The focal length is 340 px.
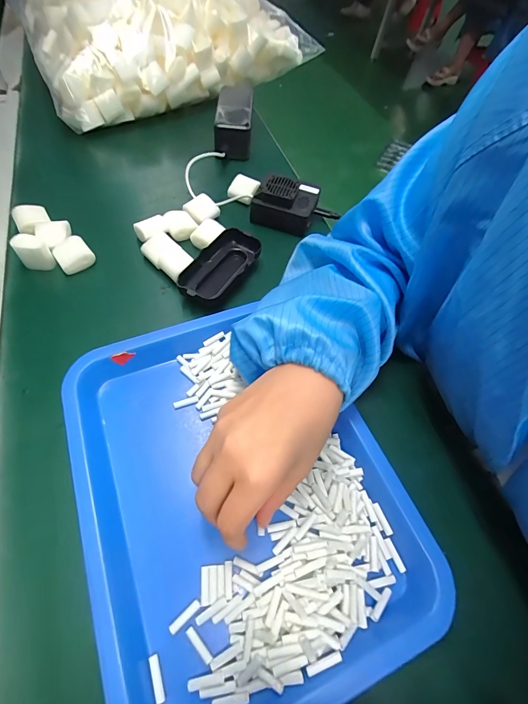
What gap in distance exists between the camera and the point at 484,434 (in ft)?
0.829

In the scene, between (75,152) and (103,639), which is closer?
(103,639)

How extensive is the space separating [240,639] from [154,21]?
29.72 inches

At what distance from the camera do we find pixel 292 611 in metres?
0.229

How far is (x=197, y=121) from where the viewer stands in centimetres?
58.7

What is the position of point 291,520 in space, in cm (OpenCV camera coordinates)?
(2.0, 12.7, 26.7)

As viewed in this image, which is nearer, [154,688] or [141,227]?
[154,688]

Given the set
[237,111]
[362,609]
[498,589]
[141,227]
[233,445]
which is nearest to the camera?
[233,445]

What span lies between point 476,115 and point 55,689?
449 millimetres

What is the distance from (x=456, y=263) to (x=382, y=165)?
205.8 cm

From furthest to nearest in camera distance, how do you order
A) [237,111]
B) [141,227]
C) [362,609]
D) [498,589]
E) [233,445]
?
[237,111]
[141,227]
[498,589]
[362,609]
[233,445]

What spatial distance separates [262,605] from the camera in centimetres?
23.4

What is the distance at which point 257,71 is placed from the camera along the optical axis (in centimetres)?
58.3

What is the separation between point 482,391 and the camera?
0.780 feet

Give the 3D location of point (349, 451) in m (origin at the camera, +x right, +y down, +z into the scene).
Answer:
(0.070, 0.082, 0.290)

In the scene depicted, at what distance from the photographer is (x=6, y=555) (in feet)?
0.799

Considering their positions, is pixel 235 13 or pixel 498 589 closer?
pixel 498 589

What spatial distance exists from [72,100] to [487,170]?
0.565 metres

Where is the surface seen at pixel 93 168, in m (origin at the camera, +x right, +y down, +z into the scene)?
(-0.264, -0.284, 0.504)

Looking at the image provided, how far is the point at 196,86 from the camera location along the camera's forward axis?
0.555m

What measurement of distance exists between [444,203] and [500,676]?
1.061ft

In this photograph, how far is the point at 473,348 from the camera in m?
0.237

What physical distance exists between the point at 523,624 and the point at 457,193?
0.311 m
